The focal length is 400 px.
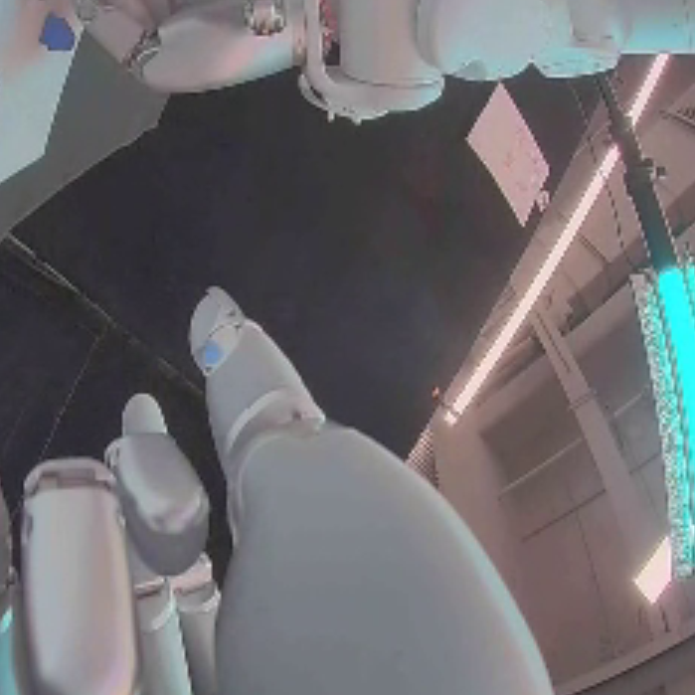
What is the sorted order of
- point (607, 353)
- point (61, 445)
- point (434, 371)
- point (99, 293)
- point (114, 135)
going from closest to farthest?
1. point (114, 135)
2. point (61, 445)
3. point (99, 293)
4. point (434, 371)
5. point (607, 353)

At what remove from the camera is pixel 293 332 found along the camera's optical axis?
113.3cm

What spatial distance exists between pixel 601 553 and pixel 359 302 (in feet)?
7.992

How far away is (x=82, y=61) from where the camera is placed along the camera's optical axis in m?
0.307

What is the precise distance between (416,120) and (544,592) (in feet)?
8.889

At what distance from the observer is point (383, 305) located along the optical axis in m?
1.221

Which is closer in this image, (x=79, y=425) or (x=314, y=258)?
(x=79, y=425)

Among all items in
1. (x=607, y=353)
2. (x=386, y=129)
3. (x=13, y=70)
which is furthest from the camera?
(x=607, y=353)

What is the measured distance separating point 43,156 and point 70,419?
0.562 meters

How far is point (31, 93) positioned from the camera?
0.251m

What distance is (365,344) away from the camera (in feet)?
4.028

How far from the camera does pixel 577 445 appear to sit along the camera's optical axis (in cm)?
272.7

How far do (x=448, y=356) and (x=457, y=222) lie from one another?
1.147 ft

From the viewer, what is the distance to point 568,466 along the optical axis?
2.745m

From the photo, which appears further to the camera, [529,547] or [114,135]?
[529,547]

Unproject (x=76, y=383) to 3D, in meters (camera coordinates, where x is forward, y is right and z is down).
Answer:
(0.766, -0.600, 0.039)

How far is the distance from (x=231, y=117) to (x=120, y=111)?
492mm

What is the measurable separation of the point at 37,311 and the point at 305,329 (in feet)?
2.307

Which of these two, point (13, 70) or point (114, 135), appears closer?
point (13, 70)

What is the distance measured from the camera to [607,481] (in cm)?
214.4

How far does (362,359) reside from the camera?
4.058ft

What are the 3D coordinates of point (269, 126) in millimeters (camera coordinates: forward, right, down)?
(988, -178, -458)

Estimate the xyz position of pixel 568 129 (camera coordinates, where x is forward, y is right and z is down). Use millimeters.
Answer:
(1332, 798, -649)
